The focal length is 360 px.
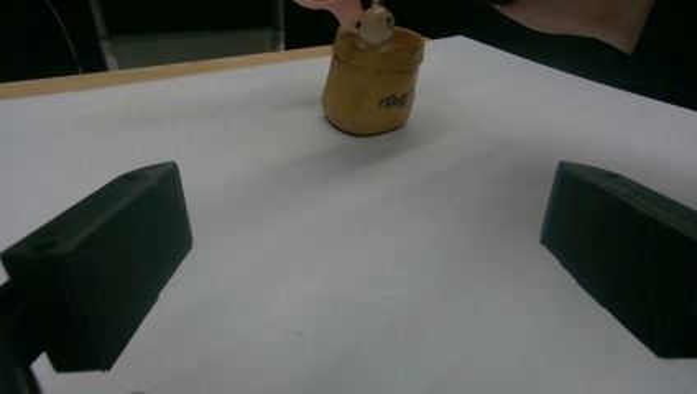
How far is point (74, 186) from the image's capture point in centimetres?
22.1

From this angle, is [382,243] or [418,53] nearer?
[382,243]

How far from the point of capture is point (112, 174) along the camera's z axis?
23.4 centimetres

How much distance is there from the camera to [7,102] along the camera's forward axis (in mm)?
295

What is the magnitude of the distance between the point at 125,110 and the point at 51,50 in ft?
4.707

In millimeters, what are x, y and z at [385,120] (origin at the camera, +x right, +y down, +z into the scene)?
(31, -67, 311)

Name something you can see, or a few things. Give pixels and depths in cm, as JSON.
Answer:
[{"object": "tan fabric pouch", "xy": [373, 81], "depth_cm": 28.6}]

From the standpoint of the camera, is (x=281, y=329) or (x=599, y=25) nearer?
(x=281, y=329)

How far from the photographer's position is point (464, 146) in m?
0.323

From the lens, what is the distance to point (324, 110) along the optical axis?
12.64 inches

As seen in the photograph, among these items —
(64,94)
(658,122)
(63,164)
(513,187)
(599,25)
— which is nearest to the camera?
(599,25)

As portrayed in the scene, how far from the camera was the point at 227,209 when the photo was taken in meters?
0.220

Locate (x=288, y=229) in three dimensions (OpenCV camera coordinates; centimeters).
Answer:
(-3.6, 1.9, 21.4)

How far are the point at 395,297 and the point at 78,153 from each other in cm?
23.9

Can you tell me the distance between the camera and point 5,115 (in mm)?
278

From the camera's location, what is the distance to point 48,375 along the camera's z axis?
0.402 feet

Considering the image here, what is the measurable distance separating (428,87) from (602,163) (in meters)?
0.204

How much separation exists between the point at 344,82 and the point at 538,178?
0.586ft
